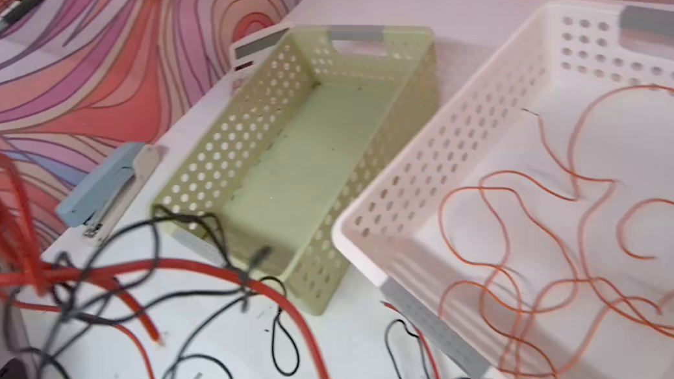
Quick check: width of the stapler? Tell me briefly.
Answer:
I'd estimate 6.5 cm.
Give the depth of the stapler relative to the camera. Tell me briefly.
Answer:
Estimated at 59.0 cm.
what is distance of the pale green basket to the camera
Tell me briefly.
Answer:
I'd say 57.0 cm.
